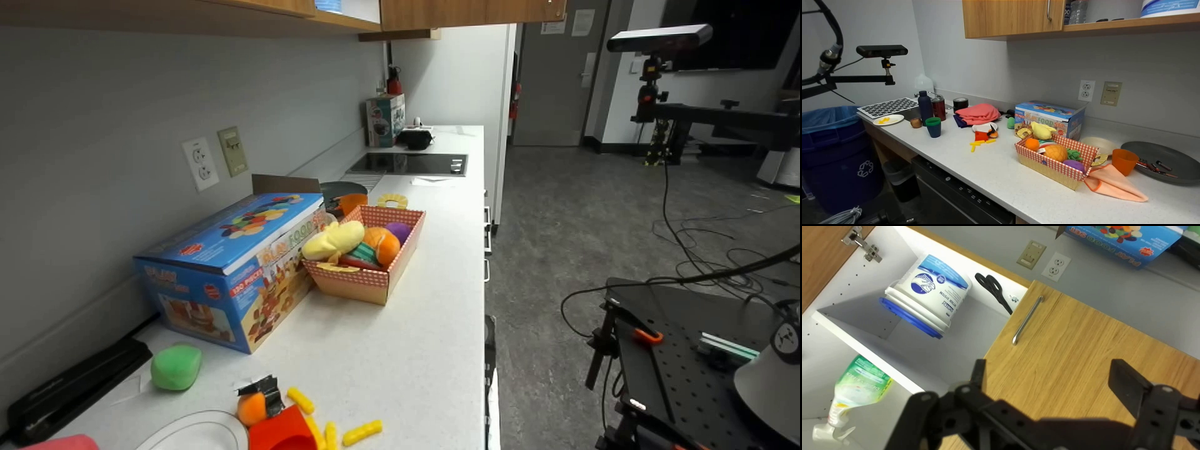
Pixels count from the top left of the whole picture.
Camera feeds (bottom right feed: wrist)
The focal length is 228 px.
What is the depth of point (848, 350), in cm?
70.4
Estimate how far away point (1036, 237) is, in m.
0.907
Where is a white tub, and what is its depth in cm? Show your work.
Position in the image: (932, 291)
Opposite edges: (904, 275), (957, 309)
Apparent size = sqrt((957 - 904)^2 + (309 - 275)^2) = 63 px
Actual size ≈ 16.2 cm
Distance from the camera = focal length * actual size / apparent size = 228 * 16.2 / 63 = 58.6 cm
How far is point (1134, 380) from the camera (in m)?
0.128
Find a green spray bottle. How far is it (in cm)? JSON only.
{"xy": [862, 381], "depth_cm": 57.3}
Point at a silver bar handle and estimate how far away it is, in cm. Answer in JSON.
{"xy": [1026, 319], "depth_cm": 40.8}
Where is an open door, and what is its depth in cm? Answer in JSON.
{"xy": [827, 253], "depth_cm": 51.7}
